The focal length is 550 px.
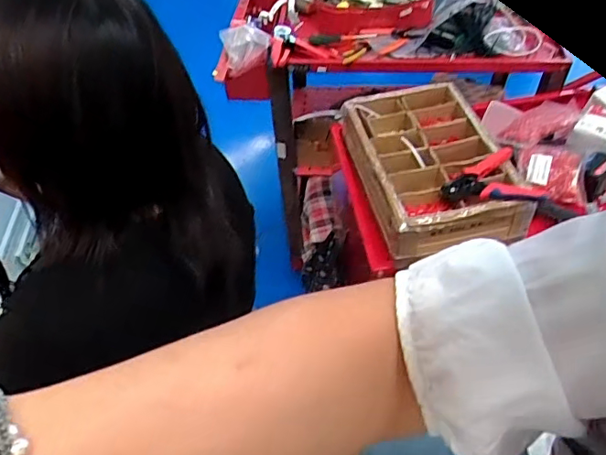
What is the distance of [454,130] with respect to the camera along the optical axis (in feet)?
3.724

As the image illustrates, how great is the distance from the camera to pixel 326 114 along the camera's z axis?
172.6cm

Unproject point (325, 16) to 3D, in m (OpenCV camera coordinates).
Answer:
(0.060, -0.570, 1.469)

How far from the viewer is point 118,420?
181mm

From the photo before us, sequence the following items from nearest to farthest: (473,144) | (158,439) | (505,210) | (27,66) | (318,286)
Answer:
(158,439), (27,66), (505,210), (473,144), (318,286)

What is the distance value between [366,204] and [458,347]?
2.663ft

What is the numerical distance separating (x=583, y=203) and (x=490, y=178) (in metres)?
0.246

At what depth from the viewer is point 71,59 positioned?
500 millimetres

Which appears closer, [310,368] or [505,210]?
[310,368]

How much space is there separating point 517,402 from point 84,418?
0.173m

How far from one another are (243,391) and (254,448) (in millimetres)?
25

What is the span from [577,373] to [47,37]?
498 millimetres

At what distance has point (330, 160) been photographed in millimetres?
1600

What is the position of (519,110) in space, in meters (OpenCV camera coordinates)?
(0.500, -0.271, 1.261)

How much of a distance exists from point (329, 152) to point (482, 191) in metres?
0.672

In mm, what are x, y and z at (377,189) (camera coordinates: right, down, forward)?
(145, -73, 1058)

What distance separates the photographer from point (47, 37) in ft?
1.629

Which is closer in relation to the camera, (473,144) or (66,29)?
(66,29)

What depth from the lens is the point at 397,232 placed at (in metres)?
0.945

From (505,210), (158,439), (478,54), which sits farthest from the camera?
(478,54)

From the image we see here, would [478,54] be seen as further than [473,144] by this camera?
Yes

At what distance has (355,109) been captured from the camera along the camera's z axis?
1.177 m

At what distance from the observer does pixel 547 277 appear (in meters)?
0.235
